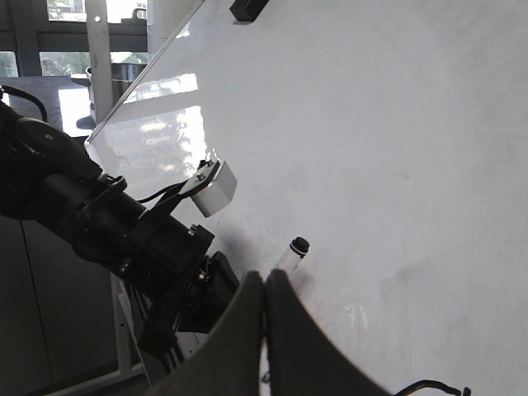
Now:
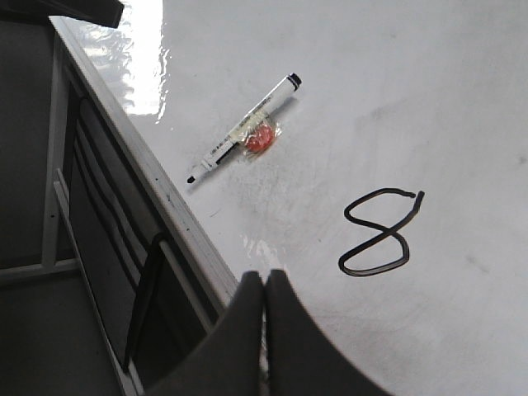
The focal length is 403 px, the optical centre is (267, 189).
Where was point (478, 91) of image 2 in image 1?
[511, 251]
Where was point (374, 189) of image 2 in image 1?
[413, 379]
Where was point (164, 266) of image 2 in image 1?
out of view
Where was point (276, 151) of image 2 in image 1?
hidden
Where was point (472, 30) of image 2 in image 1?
[490, 169]
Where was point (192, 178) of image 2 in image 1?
hidden
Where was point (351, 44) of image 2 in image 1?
[363, 187]
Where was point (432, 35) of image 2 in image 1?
[447, 176]
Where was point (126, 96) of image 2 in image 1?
hidden
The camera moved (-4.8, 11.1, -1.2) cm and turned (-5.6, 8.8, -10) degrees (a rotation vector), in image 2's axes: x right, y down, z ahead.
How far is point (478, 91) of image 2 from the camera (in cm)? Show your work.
Same point in image 1: (511, 251)
Lens distortion: small
Without the rotation = (511, 251) rotated by (5.6, -8.8, 10) degrees = (421, 241)
Parallax in y = 241 − 91 = 150 px
Pixels from centre = 241 − 189 = 52 px
Depth = (focal length × move down − pixels from centre × move ahead) ÷ parallax = (403 × 11.1 − 52 × (-1.2)) ÷ 150 = (4473.3 − (-62.4)) ÷ 150 = 4535.7 ÷ 150 = 30.2 cm
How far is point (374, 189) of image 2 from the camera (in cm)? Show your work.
Same point in image 1: (413, 379)
Lens distortion: small
Without the rotation = (413, 379) rotated by (5.6, -8.8, 10) degrees = (313, 343)
Parallax in y = 343 − 189 = 154 px
Pixels from centre = 343 − 189 = 154 px
Depth = (focal length × move down − pixels from centre × move ahead) ÷ parallax = (403 × 11.1 − 154 × (-1.2)) ÷ 154 = (4473.3 − (-184.8)) ÷ 154 = 4658.1 ÷ 154 = 30.2 cm
